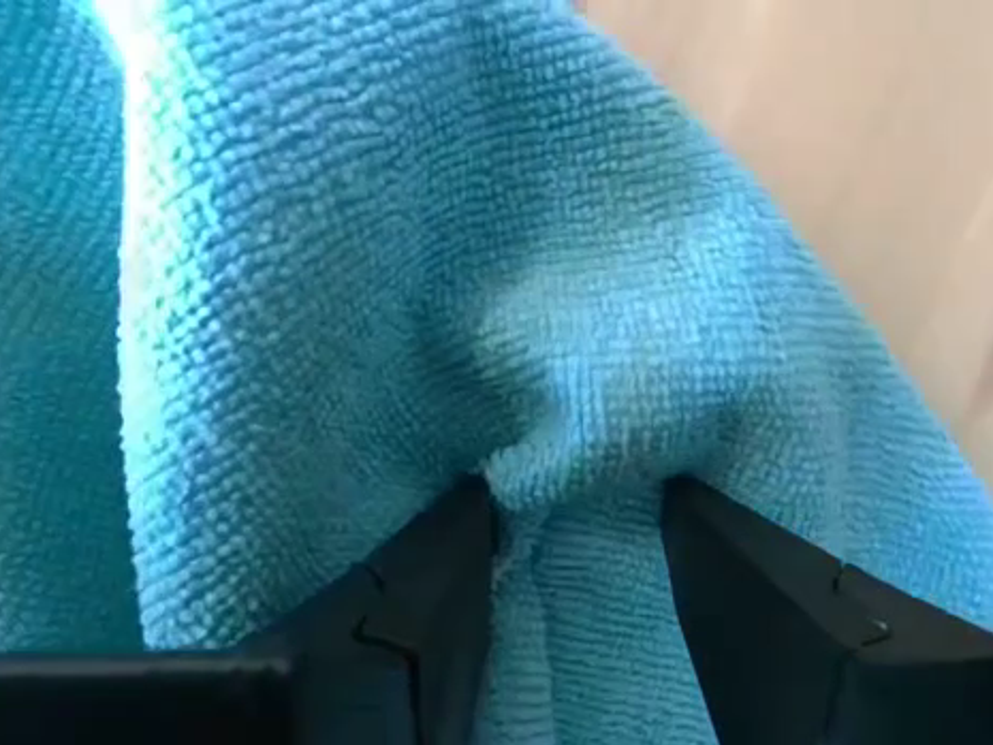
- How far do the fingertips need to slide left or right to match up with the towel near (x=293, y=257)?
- 3.7 cm left or so.
